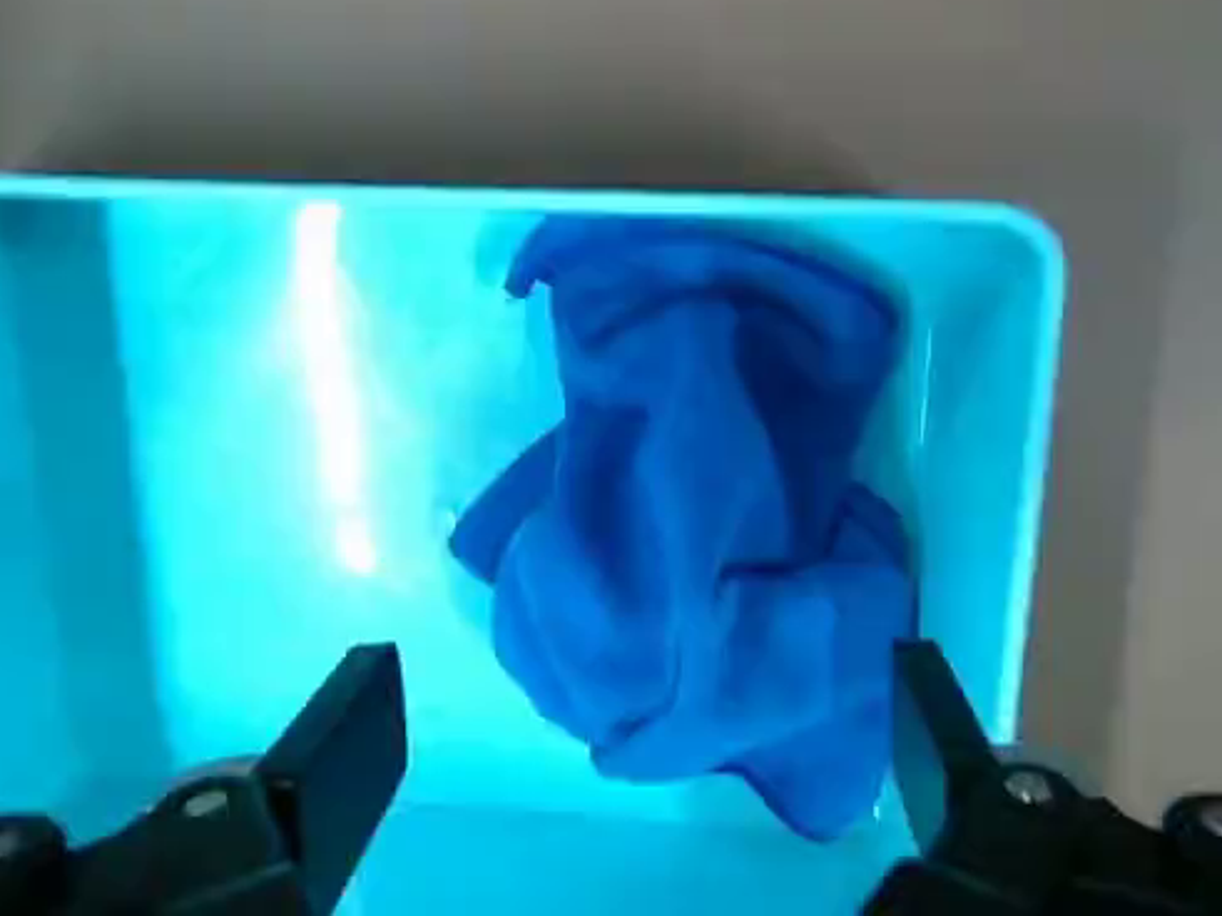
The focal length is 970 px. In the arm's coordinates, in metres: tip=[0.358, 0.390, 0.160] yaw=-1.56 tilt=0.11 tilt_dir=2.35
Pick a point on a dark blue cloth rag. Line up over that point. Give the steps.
Dark blue cloth rag: pixel (695, 573)
Spot straight below the gripper: (708, 455)
Offset right in the picture ≈ -0.002 m
Offset up in the picture ≈ -0.026 m
Picture right, in the arm's axes = (cos(yaw), sin(yaw)) = (cos(-1.56), sin(-1.56)) = (0.011, -1.000)
Picture up, in the arm's axes = (-sin(yaw), cos(yaw)) = (1.000, 0.011)
Move = offset right × picture right + offset up × picture up = -0.002 × (0.011, -1.000) + (-0.026) × (1.000, 0.011) = (-0.026, 0.002) m
Goal = tip + move = (0.358, 0.390) + (-0.026, 0.002) = (0.332, 0.392) m
Length of the move = √((-0.026)² + 0.002²) = 0.026 m
Lined up before moving (within 0.02 m)? 0.026 ≥ 0.02, so no
